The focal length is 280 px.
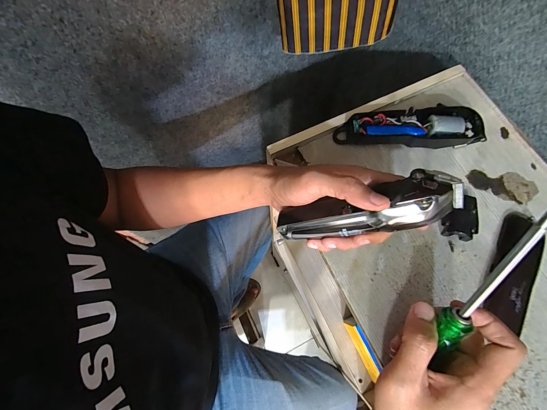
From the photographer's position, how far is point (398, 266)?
31.3 cm

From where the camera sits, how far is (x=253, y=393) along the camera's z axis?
54.0 cm

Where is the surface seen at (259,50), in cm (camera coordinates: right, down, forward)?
(-2.7, -28.9, 52.1)

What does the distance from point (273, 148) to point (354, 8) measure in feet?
0.573

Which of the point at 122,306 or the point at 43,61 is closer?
the point at 122,306

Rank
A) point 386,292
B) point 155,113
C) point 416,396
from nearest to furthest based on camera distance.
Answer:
point 416,396 → point 386,292 → point 155,113

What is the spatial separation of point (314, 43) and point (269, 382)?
0.601 meters

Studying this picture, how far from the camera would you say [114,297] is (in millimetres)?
259

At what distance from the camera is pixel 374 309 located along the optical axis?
0.298m

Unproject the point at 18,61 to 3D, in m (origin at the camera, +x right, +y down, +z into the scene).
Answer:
(-0.324, -0.182, 0.353)

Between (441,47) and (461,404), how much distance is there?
482mm

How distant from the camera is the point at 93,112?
0.467 m

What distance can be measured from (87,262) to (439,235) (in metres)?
0.366

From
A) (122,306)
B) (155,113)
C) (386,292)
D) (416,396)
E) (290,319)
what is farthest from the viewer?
(290,319)

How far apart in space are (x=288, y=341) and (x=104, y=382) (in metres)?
0.973

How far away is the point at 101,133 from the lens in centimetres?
51.4

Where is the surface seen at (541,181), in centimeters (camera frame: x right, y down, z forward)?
(32.6, -2.9, 33.8)

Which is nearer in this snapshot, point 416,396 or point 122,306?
point 416,396

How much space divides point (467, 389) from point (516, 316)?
0.423ft

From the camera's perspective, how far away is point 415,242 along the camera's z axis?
32.0 cm

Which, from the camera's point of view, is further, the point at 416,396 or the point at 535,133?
the point at 535,133

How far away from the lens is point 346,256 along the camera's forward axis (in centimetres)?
31.9

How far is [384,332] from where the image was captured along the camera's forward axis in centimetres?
29.0
